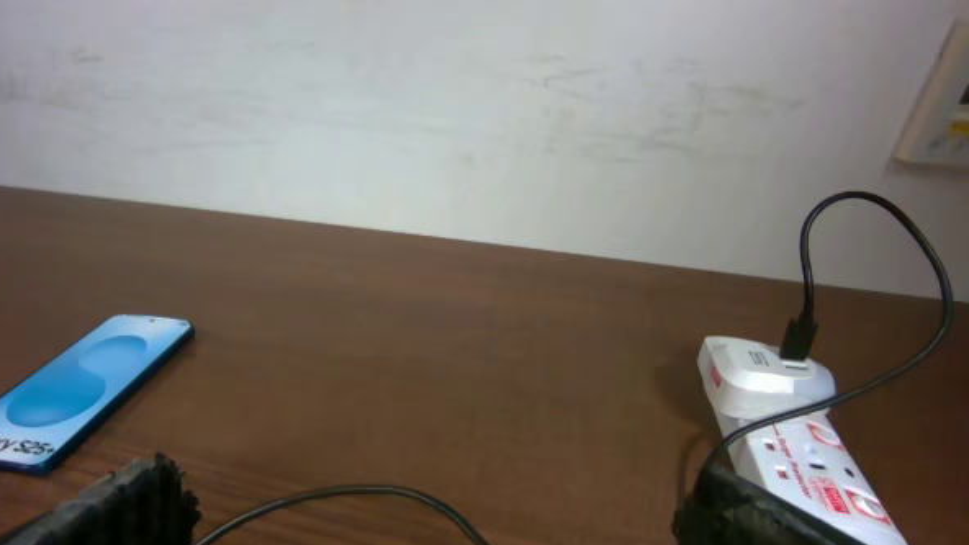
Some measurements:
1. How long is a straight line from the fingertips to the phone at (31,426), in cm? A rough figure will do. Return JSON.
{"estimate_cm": 34}
